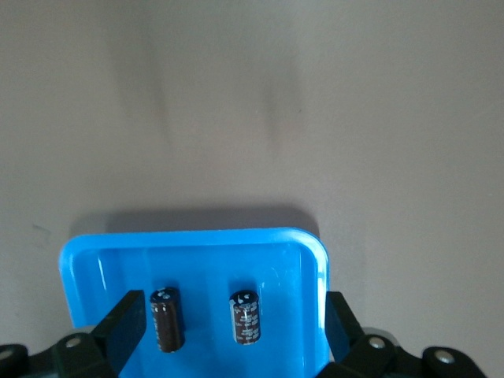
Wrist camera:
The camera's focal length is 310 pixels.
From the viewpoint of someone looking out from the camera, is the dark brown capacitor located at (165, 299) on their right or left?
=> Left.
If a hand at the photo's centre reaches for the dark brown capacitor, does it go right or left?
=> Left.
